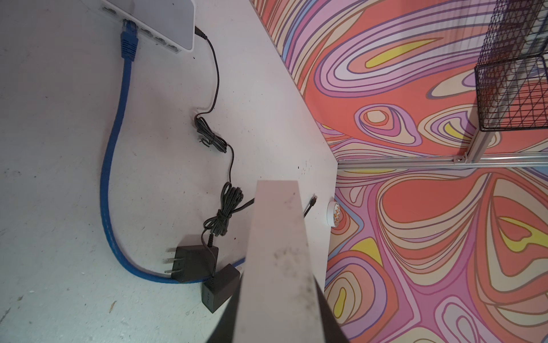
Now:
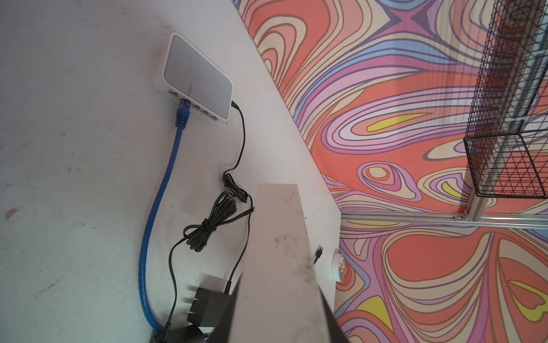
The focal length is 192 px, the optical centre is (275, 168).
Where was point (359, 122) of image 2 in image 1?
[357, 56]
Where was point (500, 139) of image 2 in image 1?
[517, 64]
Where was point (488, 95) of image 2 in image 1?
[511, 6]
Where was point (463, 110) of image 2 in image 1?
[479, 30]
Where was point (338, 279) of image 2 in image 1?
[333, 225]
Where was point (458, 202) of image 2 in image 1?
[459, 144]
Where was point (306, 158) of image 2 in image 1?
[299, 105]
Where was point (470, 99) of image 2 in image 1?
[490, 14]
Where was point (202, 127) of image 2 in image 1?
[161, 60]
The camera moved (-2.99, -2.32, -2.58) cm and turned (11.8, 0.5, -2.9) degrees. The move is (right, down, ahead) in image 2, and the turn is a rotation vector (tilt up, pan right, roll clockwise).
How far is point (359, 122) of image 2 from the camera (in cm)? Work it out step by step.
Match in image 1: (357, 56)
Lens distortion: small, but non-square pixels can throw off triangulation
Estimated depth ≈ 54.1 cm
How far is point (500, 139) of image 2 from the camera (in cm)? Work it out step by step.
Match in image 1: (517, 64)
Lens distortion: small, but non-square pixels can throw off triangulation
Estimated depth ≈ 41.8 cm
